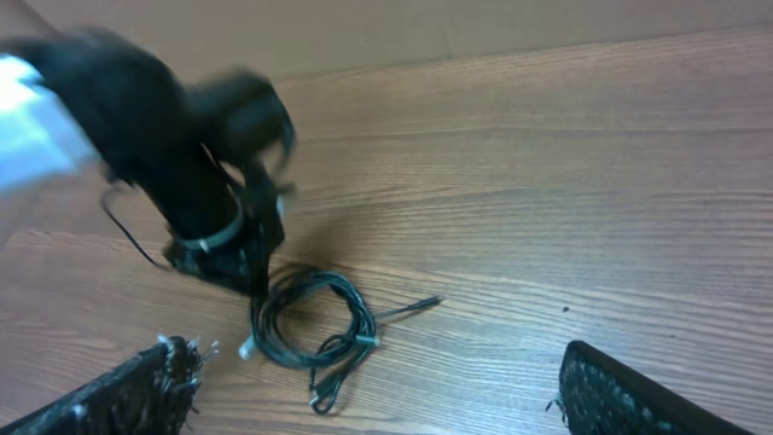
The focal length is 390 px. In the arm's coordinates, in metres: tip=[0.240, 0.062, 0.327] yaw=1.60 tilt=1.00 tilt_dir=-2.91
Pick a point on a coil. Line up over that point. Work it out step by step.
Coil: pixel (308, 319)
Going straight down, the gripper lands at: (489, 426)
Error right in the image ≈ -0.209 m
Error up in the image ≈ 0.121 m
Image right, in the arm's axes = (cos(yaw), sin(yaw)) = (cos(1.60), sin(1.60)) = (-0.029, 1.000)
Image up, in the arm's axes = (-sin(yaw), cos(yaw)) = (-1.000, -0.029)
Move = error right × image right + error up × image up = -0.209 × (-0.029, 1.000) + 0.121 × (-1.000, -0.029) = (-0.115, -0.213) m
Goal = tip + move = (0.240, 0.062) + (-0.115, -0.213) = (0.125, -0.151) m
Length of the move = √((-0.115)² + (-0.213)²) = 0.242 m
Lined up already (within 0.02 m)? 0.242 ≥ 0.02, so no
